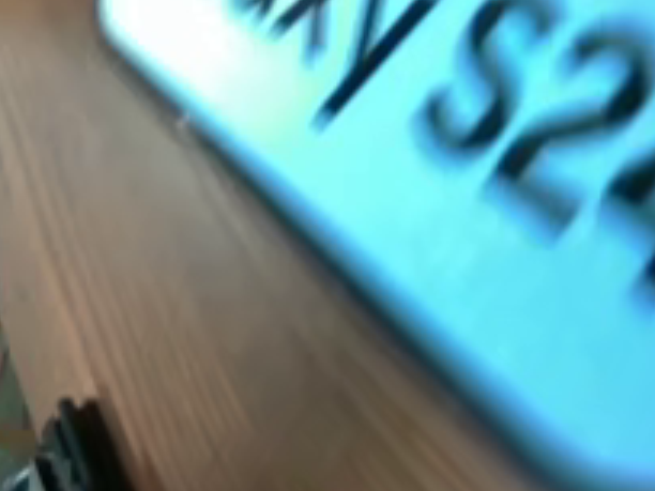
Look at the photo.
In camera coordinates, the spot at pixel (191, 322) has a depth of 17.1 inches.
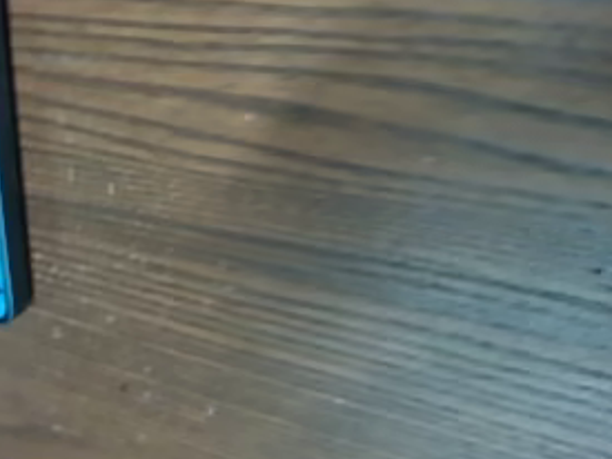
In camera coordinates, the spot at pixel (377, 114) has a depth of 5.8 inches.
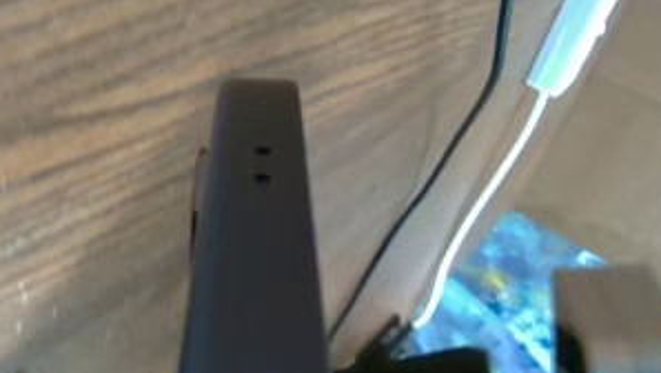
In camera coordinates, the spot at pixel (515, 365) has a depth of 45.5 inches.
